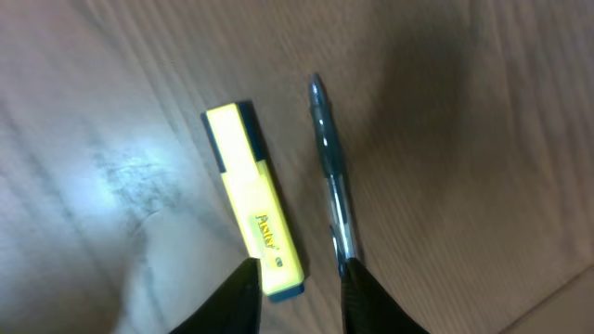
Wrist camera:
Q: So is the yellow highlighter at (255, 199) further from the camera than 10 inches, would you say? Answer yes or no.
A: no
Q: Please estimate how far the yellow highlighter at (255, 199) lies from the dark pen at (333, 186). A rough figure will do.
A: 2 inches
Q: The dark pen at (333, 186) — depth? A rough figure will do.
A: 7 inches
Q: What's the range from the camera to point (133, 143)? A rough figure will do.
A: 6 inches
Q: Distance from point (533, 167) to point (415, 106)? A rough figure will do.
A: 4 inches
Q: Can you tell me whether point (223, 314) or point (406, 94) is closer to the camera?
A: point (223, 314)
